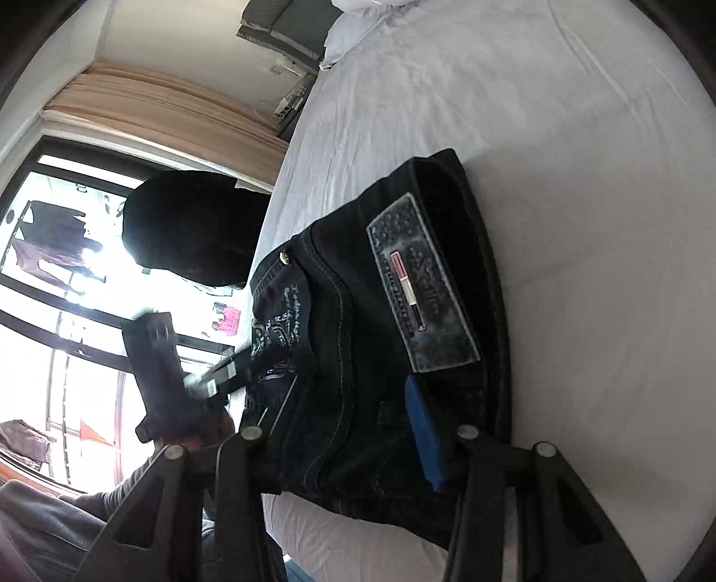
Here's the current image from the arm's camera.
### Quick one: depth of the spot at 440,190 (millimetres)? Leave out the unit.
151

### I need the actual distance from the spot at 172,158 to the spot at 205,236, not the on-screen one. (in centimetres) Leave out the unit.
82.4

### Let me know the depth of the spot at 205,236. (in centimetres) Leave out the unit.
110.4

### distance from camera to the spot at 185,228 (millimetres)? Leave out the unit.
1066

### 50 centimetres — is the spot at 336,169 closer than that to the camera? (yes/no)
Yes

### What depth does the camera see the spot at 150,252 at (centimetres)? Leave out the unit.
102.9

